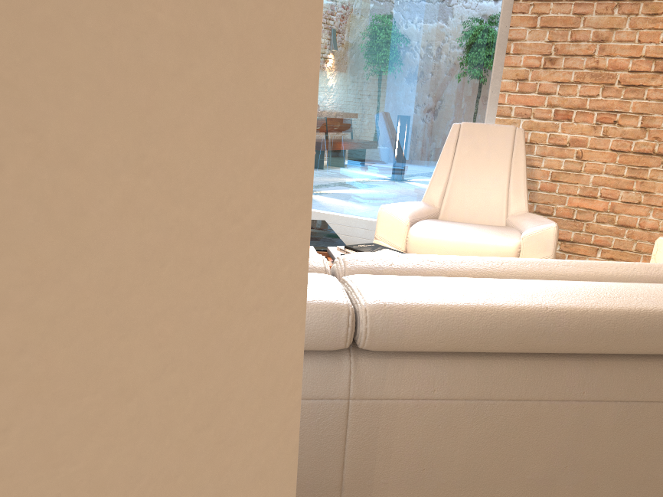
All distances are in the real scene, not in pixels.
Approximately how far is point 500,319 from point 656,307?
1.03 feet

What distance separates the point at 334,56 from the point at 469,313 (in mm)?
4507

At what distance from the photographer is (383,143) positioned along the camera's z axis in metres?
5.28

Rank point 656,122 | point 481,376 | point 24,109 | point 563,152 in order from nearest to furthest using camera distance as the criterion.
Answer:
point 24,109 → point 481,376 → point 656,122 → point 563,152

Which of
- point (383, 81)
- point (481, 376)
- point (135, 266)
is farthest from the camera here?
point (383, 81)

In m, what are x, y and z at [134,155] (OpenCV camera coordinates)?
(-0.14, -0.06, 0.49)

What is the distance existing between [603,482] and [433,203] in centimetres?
319

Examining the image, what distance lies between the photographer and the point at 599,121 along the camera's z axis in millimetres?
4391

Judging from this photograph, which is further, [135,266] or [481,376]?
[481,376]

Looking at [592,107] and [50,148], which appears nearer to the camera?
[50,148]

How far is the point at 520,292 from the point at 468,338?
0.52 feet

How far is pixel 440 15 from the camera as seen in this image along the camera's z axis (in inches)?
195

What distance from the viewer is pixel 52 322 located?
0.44m

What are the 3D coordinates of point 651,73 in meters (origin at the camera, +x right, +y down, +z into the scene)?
(1.88, -1.00, 4.22)

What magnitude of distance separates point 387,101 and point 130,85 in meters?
4.87

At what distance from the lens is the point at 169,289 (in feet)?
1.75

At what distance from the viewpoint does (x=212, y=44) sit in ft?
1.78

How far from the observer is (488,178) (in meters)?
4.36

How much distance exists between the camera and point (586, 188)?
446cm

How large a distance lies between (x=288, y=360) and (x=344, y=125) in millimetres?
4848

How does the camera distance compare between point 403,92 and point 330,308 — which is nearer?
point 330,308

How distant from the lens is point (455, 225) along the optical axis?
3988 mm

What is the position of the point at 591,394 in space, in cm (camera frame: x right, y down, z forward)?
(49, 27, 124)
